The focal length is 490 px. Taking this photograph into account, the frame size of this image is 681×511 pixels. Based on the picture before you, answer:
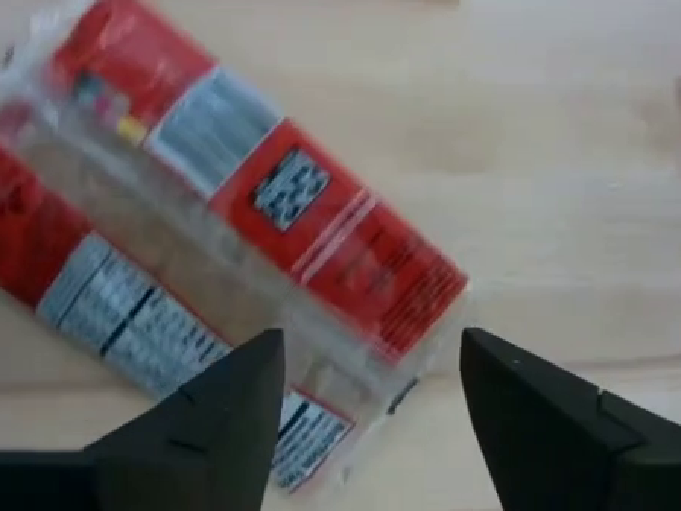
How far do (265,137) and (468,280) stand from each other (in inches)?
3.69

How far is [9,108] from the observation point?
149mm

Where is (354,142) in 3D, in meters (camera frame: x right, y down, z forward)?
(0.005, -0.042, 0.183)

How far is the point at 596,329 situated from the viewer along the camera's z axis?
7.93 inches

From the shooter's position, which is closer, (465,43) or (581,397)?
(581,397)

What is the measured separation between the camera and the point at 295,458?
17.0cm

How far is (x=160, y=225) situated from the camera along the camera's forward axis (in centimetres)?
15.4

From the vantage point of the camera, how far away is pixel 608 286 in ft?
0.66

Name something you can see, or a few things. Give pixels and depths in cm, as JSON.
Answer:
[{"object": "packet", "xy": [178, 242], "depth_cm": 15.5}]

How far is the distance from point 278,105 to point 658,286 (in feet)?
0.56

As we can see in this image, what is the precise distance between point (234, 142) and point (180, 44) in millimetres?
35

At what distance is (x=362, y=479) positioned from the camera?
0.19 m

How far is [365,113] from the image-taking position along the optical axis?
0.18m

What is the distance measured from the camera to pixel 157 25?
154 mm

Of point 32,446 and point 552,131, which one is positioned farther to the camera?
point 552,131

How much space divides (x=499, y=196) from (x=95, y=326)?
15.2 centimetres

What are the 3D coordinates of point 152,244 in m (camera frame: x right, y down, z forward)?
(-0.059, -0.004, 0.153)

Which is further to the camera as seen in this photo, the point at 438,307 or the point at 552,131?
the point at 552,131
